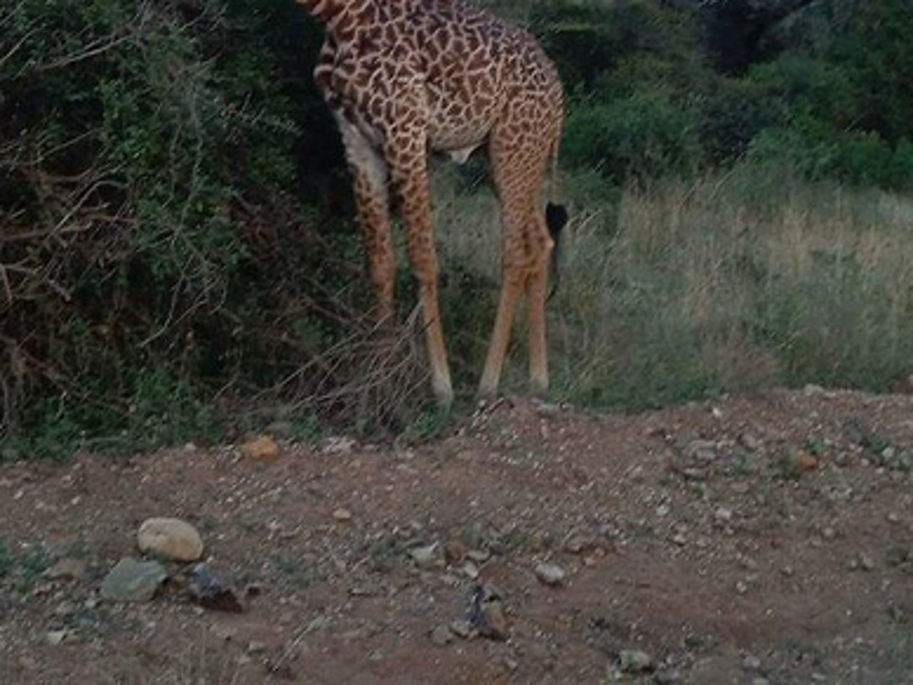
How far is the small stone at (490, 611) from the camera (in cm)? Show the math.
Edges: (486, 584), (486, 638)
True size ≈ 17.7 cm
Size in pixels = 638 − 584 = 54 px
Focal length ≈ 1850 px
Distance from the camera = focal length × true size ÷ size in pixels = 1850 × 17.7 ÷ 54 = 606.4 cm
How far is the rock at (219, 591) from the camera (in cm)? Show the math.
Edges: (186, 588), (240, 588)
True size ≈ 17.2 cm
Size in pixels = 240 − 186 = 54 px
Distance from the camera = focal length × true size ÷ size in pixels = 1850 × 17.2 ÷ 54 = 589.3 cm
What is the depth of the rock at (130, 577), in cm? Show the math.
Edges: (103, 579), (167, 580)
True size ≈ 20.5 cm
Size in pixels = √((167 − 103)² + (580 − 579)²) = 64 px
Distance from the camera = focal length × true size ÷ size in pixels = 1850 × 20.5 ÷ 64 = 592.6 cm
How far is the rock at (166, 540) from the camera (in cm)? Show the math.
Edges: (135, 534), (205, 545)
True size ≈ 23.6 cm
Size in pixels = √((205 − 135)² + (545 − 534)²) = 71 px
Distance from the camera = focal length × true size ÷ size in pixels = 1850 × 23.6 ÷ 71 = 614.9 cm
